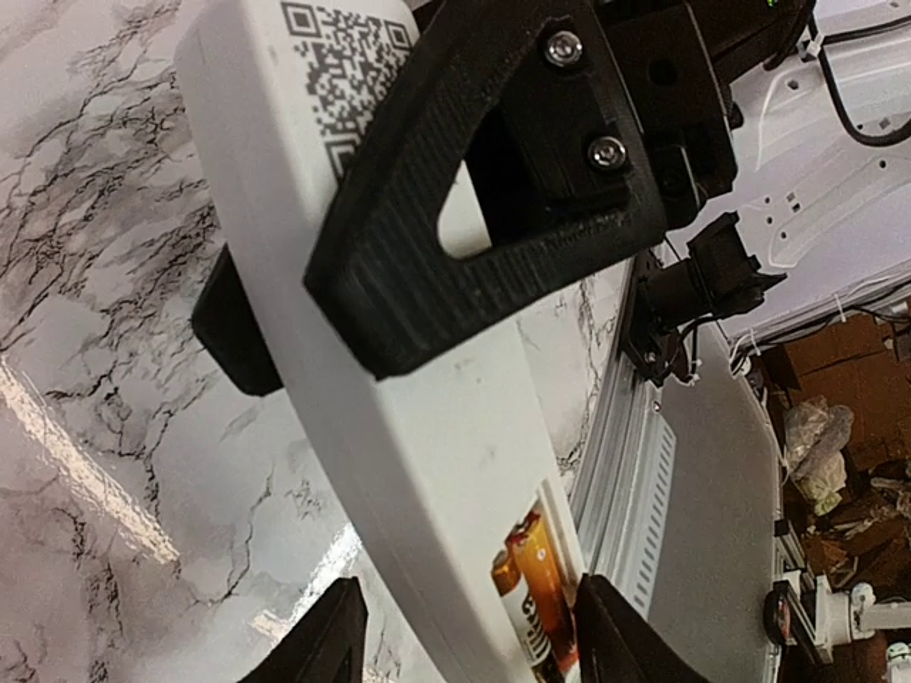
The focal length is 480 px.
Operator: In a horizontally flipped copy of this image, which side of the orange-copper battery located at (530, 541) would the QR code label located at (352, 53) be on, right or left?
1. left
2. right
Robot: 2
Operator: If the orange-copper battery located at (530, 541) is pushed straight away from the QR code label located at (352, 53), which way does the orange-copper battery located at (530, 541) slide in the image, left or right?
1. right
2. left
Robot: 1
